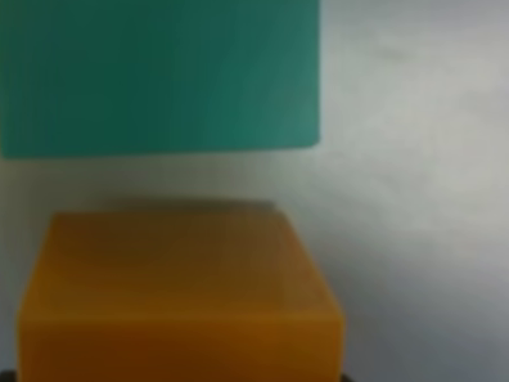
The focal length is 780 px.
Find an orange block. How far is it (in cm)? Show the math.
Location: (180, 335)
Endpoints: (19, 363), (341, 363)
Apparent size = 341 − 19 = 322 px
True size ≈ 4.0 cm
Depth = focal length × true size / apparent size = 780 × 4.0 / 322 = 9.7 cm
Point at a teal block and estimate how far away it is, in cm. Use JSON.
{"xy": [154, 21], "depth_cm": 9.7}
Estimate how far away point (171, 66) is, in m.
0.098
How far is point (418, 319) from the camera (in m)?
0.146
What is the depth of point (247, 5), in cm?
9.6
